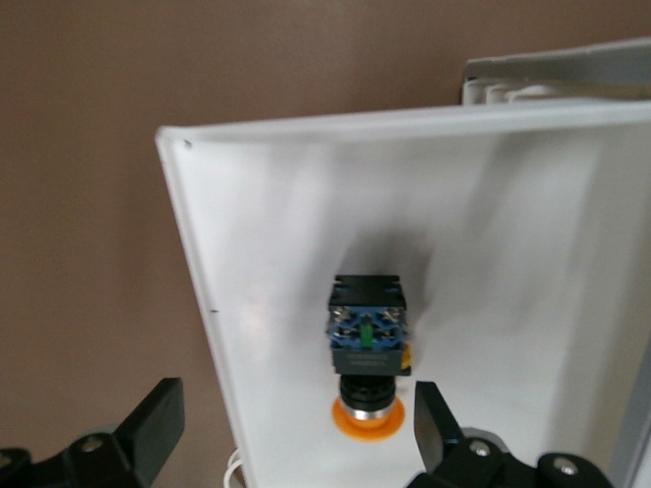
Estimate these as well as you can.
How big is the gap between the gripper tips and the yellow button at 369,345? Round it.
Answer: 4 centimeters
